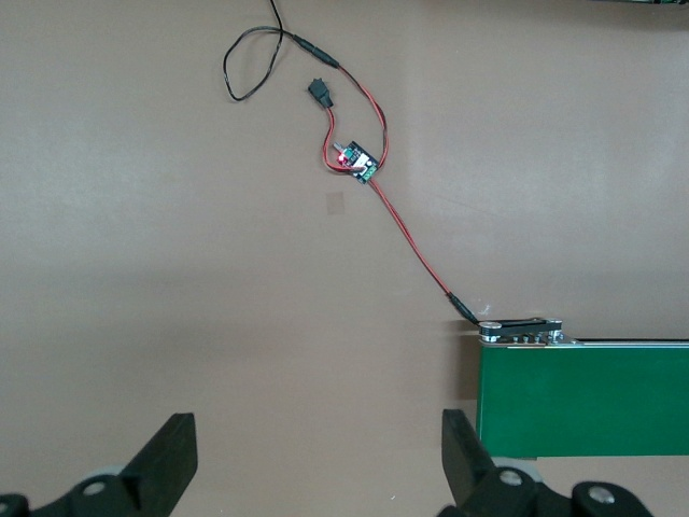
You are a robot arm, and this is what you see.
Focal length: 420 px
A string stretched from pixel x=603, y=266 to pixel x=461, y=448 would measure fifty-eight centimetres.
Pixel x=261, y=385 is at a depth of fifty-eight centimetres.
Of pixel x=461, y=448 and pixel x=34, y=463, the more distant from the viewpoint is pixel x=34, y=463.
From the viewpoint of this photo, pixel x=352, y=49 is fifty-five centimetres away.
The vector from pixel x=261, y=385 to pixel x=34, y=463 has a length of thirty-three centimetres.
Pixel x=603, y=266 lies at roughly fifty-nine centimetres from the camera.
